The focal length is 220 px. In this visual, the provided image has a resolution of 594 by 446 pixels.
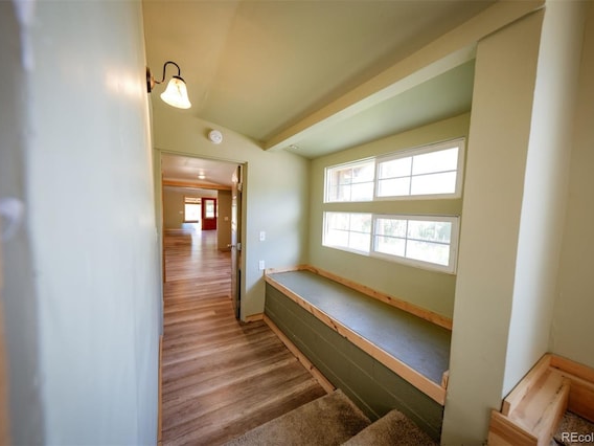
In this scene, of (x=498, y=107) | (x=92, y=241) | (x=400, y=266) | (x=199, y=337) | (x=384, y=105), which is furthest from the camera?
(x=199, y=337)

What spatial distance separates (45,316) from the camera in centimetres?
20

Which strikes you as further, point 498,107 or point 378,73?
point 378,73

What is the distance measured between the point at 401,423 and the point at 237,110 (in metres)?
2.52

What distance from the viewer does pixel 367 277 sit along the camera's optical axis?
7.50 ft

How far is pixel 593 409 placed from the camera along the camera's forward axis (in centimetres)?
101

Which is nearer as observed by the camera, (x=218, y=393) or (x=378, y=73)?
(x=378, y=73)

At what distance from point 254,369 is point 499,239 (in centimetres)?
205

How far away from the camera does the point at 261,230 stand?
271 cm

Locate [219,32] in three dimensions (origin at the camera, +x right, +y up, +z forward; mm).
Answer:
(-436, 1065, 1245)

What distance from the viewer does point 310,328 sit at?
2048 millimetres

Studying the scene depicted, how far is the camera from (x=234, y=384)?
181 centimetres

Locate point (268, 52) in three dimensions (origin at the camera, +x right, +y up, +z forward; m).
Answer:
(-0.17, 1.03, 1.35)

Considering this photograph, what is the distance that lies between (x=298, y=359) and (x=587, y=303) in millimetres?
1973

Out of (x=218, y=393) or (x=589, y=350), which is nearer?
(x=589, y=350)

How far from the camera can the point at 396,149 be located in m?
2.01

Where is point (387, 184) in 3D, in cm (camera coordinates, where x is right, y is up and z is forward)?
(88, 37, 216)

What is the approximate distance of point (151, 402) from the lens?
3.61 feet

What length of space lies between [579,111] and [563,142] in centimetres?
21

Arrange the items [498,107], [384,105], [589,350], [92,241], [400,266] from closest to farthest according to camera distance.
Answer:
[92,241]
[498,107]
[589,350]
[384,105]
[400,266]

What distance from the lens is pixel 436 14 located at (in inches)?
38.0

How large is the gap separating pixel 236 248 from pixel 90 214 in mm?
2566

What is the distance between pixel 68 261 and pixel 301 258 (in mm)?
2882
